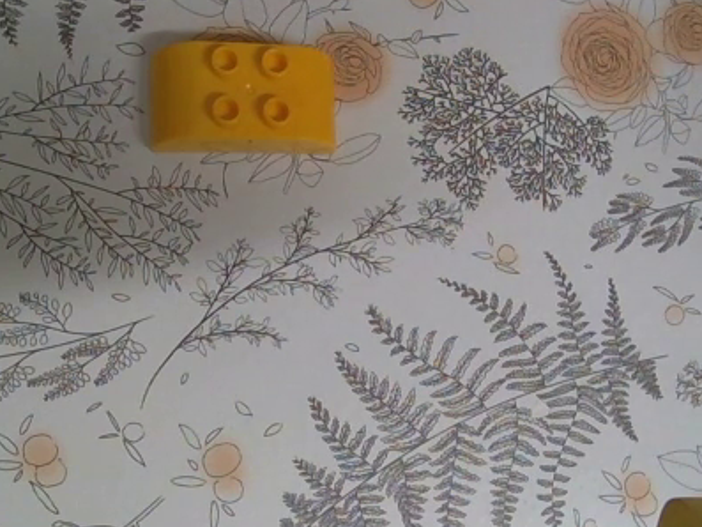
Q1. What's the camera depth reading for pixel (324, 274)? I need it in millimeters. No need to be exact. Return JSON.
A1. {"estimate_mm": 240}

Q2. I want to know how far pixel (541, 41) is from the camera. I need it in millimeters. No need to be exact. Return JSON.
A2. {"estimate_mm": 273}

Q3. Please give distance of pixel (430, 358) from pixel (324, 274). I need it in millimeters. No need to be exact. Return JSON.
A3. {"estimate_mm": 48}

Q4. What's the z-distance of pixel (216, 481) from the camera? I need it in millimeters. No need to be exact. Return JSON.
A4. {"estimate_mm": 223}

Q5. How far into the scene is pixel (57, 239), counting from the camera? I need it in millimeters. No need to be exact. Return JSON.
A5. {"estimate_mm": 218}

